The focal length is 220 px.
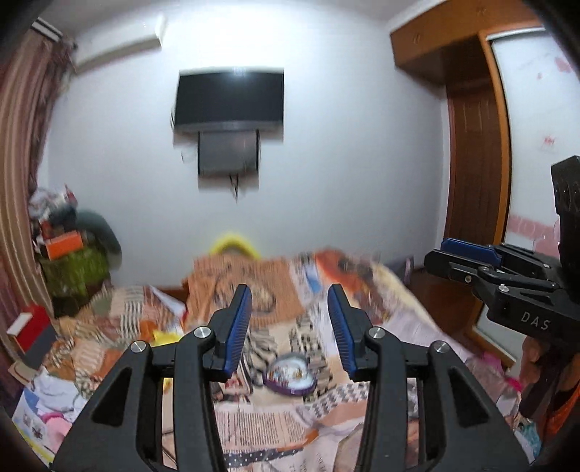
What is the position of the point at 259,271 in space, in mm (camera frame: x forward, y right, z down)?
(877, -124, 149)

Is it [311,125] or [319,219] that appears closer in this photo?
[311,125]

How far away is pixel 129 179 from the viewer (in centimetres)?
124.7

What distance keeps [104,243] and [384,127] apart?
2.362 metres

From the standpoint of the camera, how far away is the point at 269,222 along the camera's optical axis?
1587mm

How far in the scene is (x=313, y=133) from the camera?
1.494m

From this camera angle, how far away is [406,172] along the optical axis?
1.766m

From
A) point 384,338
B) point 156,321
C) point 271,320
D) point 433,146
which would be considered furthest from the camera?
point 433,146

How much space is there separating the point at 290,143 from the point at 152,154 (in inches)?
38.56

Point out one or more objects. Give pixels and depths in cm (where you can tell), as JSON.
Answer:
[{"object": "wooden door", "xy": [471, 189], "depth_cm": 154.8}, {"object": "wall-mounted TV", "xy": [228, 97], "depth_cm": 122.5}, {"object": "printed bedspread", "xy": [253, 425]}, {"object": "purple heart-shaped tin", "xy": [288, 390], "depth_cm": 33.4}]

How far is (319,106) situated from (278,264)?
1206mm

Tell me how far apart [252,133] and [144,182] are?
826mm

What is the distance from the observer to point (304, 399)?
332 mm

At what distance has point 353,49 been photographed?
1.358 m

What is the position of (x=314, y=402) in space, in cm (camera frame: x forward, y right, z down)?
(31.9, 4.4, 30.7)

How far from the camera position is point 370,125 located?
1.573 metres

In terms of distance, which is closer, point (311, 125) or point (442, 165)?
point (311, 125)

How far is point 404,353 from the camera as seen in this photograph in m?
0.070
